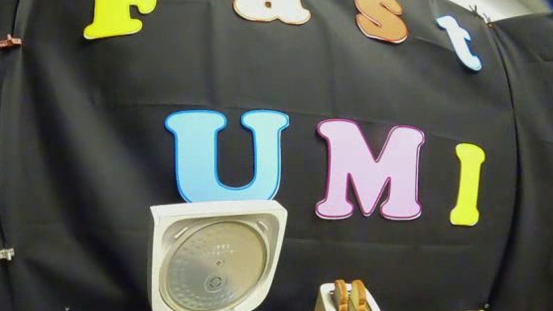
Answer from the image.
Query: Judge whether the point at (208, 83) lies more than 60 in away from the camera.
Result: no
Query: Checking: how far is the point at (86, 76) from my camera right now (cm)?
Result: around 77.4 cm
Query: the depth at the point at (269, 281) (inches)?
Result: around 22.5 in
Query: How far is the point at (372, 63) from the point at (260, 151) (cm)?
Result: around 49.2 cm
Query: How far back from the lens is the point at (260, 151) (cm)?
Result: around 86.6 cm
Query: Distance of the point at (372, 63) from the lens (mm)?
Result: around 939 mm
